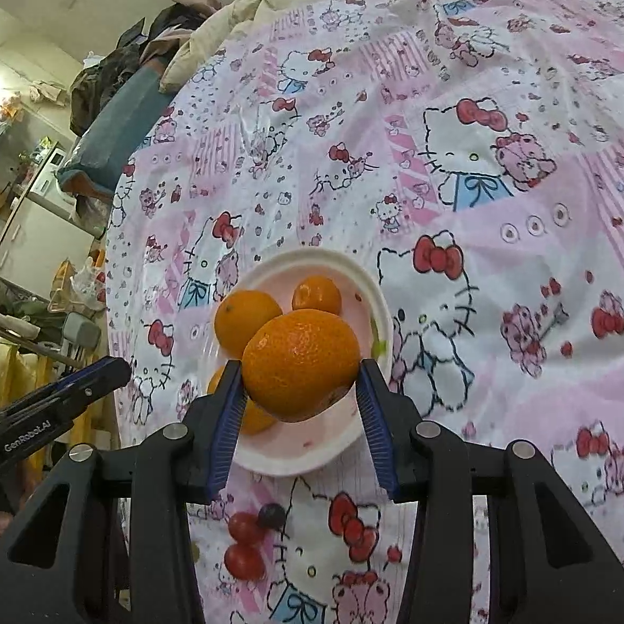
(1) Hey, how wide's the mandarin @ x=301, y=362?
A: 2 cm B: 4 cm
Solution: B
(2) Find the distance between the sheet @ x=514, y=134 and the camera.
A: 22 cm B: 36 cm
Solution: A
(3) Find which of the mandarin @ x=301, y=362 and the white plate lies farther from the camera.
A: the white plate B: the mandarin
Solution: A
